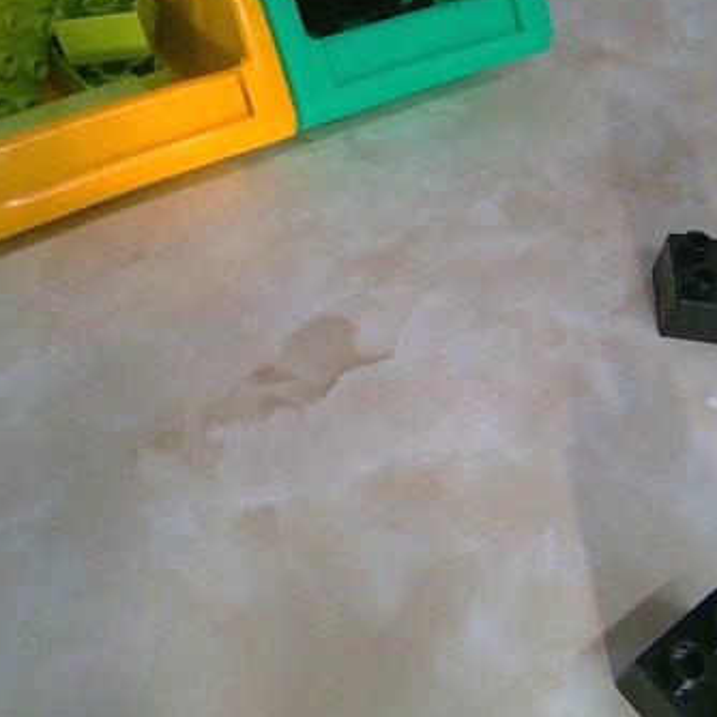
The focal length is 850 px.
Query: Would lining up on the orange-yellow container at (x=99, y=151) mean heading right?
Options: No | Yes
Result: No
Query: How far ahead of the fingertips is the black lego, measured along the gripper's pointing direction?
Options: 0.124 metres | 0.064 metres
Result: 0.064 metres
Query: Estimate the sideways and vertical offset of the black lego from the gripper's line of sight.
Options: right: 0.080 metres, up: 0.095 metres | left: 0.080 metres, up: 0.095 metres | left: 0.080 metres, down: 0.095 metres | right: 0.080 metres, down: 0.095 metres
Result: right: 0.080 metres, down: 0.095 metres
Query: Tool tip moves 0.09 metres along its heading. Still short of the orange-yellow container afterwards?
Options: Yes | No
Result: Yes
